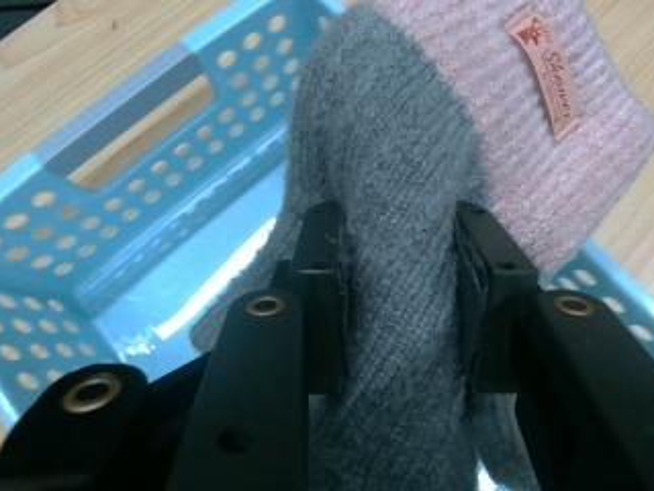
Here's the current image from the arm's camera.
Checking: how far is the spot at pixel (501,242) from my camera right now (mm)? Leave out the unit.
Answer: 84
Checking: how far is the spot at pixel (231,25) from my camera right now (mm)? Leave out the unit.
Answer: 206
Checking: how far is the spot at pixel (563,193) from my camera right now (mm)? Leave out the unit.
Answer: 122
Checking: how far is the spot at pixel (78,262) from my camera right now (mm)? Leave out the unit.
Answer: 256
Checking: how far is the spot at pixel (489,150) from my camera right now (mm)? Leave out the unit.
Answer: 110
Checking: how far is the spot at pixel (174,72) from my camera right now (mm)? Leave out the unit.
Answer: 205
